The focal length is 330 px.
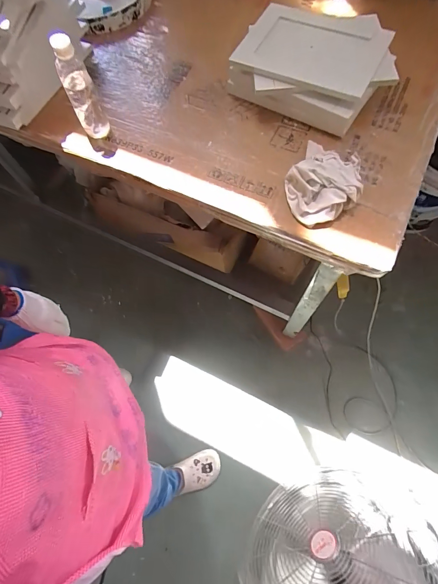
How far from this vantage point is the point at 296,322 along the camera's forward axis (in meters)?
1.07

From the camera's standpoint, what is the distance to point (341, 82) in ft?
2.35

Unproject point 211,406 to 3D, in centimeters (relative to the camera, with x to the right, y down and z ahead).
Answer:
(-2.7, 43.4, 124.3)

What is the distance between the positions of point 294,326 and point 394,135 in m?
0.63

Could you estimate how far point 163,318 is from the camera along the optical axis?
133.1 cm

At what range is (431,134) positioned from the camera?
2.102ft

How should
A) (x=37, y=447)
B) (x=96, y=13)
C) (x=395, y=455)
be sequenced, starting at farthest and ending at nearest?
(x=395, y=455)
(x=96, y=13)
(x=37, y=447)

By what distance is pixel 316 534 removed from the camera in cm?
81.0

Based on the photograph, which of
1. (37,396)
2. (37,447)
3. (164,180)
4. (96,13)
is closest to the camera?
(37,447)

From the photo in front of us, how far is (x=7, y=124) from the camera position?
661mm

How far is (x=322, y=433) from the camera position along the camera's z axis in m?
1.17

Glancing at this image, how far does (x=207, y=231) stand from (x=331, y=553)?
961 millimetres

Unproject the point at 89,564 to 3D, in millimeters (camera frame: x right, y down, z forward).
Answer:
(-167, 350, 423)

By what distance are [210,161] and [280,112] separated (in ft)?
0.60

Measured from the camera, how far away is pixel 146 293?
1.34m

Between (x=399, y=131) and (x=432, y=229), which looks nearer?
(x=399, y=131)

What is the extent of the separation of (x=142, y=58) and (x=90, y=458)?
0.81 m

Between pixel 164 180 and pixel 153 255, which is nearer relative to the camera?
pixel 164 180

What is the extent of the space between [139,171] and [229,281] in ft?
1.82

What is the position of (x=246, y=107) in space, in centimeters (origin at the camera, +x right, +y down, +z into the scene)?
(5.8, -39.1, 69.7)

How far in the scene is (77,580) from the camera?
0.41 metres

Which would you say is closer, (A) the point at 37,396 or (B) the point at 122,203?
(A) the point at 37,396

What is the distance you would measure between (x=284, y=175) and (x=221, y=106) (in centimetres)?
21.1
